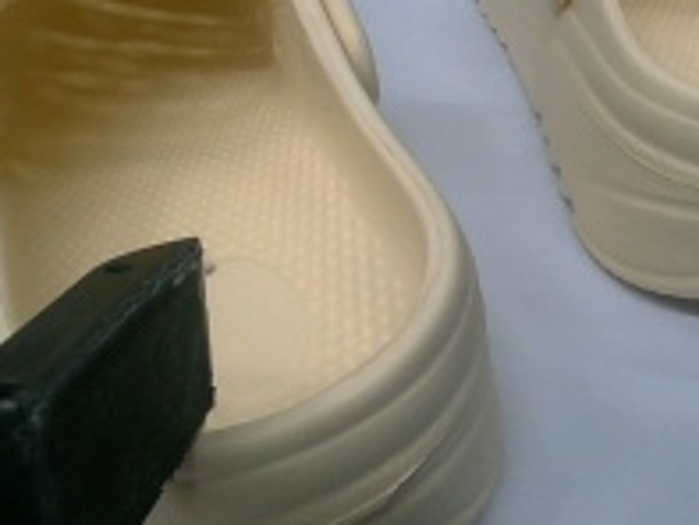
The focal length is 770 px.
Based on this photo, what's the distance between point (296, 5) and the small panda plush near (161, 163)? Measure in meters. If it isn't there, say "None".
None

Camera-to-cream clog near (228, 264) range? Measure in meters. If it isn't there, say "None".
I'd say 0.159m.

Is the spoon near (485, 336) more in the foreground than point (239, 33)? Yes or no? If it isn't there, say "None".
None

